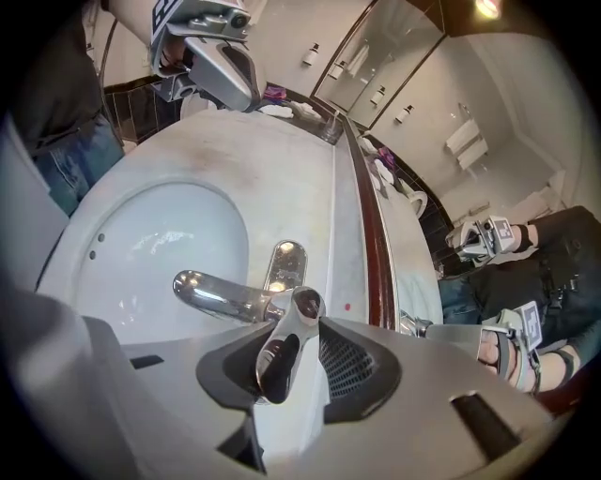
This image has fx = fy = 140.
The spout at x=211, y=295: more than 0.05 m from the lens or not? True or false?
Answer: true
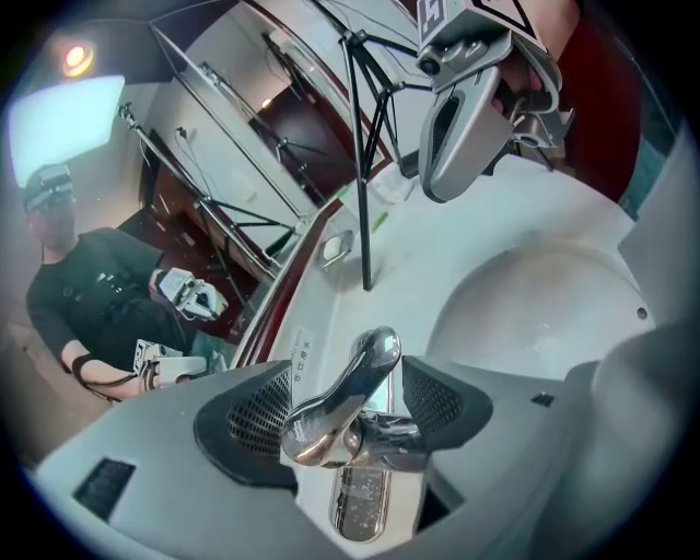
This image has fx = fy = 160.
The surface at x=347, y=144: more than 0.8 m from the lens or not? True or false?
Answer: false
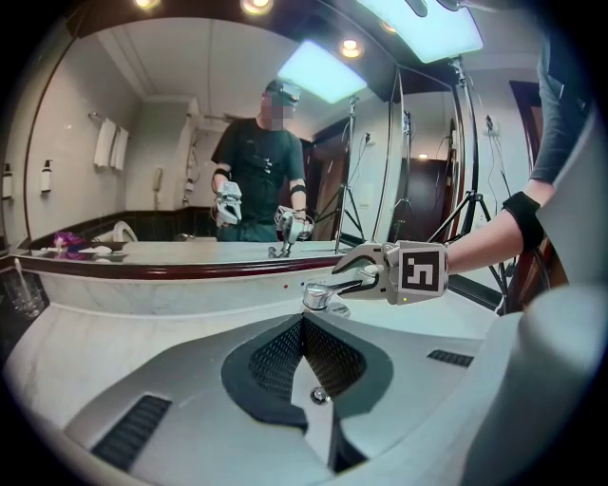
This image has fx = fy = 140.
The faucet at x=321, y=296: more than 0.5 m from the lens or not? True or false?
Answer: false
